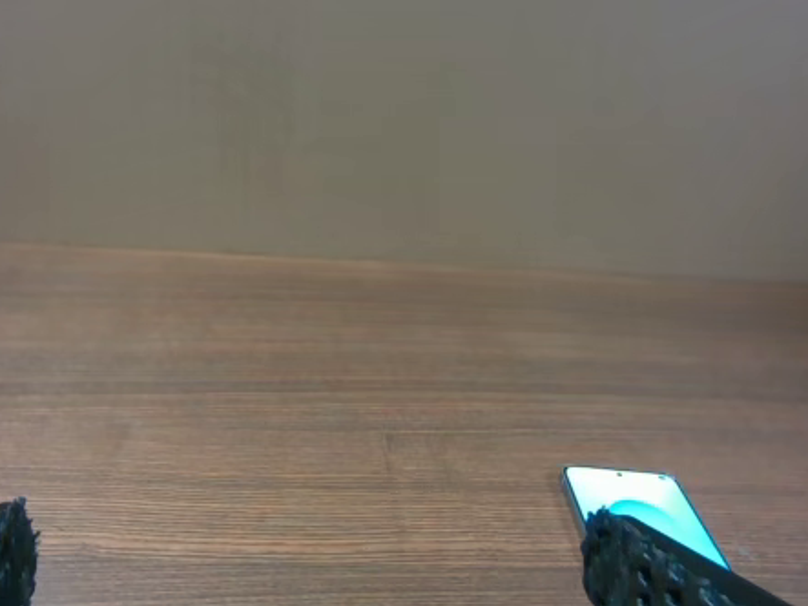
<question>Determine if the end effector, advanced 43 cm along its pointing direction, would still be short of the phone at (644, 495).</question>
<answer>no</answer>
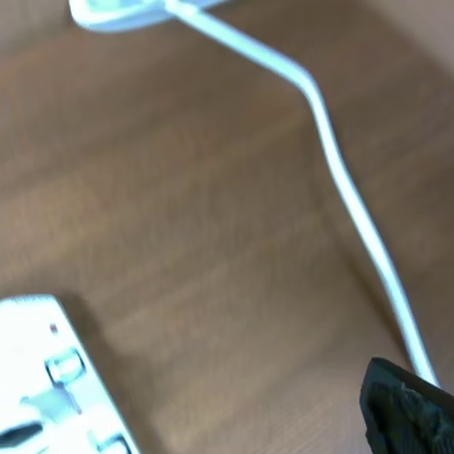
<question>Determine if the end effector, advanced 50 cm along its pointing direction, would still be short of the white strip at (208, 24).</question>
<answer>no</answer>
